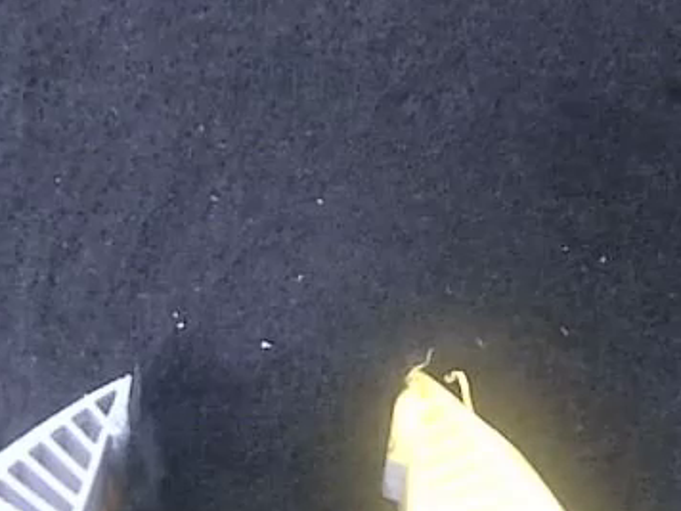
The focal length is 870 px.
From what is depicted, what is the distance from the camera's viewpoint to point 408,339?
0.137m

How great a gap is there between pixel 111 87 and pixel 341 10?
39mm

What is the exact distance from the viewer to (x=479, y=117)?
144 millimetres

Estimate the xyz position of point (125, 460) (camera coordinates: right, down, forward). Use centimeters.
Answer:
(-2.9, 2.8, 11.4)

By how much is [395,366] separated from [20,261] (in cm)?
6.0

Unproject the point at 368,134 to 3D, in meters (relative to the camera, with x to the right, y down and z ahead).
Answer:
(0.004, -0.019, 0.140)

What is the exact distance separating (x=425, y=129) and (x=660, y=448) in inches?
2.46

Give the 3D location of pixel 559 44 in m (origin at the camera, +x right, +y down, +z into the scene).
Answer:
(0.036, -0.034, 0.150)

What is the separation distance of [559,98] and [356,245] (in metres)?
0.042

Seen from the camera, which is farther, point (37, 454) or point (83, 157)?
point (83, 157)

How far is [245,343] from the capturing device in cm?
13.2

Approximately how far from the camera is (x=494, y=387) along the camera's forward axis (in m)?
0.139

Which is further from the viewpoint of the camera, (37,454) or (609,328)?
(609,328)

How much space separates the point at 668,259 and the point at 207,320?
0.246 ft

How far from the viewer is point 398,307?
13.8cm

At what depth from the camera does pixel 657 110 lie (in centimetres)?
15.2

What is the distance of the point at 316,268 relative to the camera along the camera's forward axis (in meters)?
0.136

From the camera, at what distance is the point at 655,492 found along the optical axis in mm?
143

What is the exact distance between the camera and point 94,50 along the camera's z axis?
0.435 ft

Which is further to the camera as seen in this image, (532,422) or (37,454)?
(532,422)
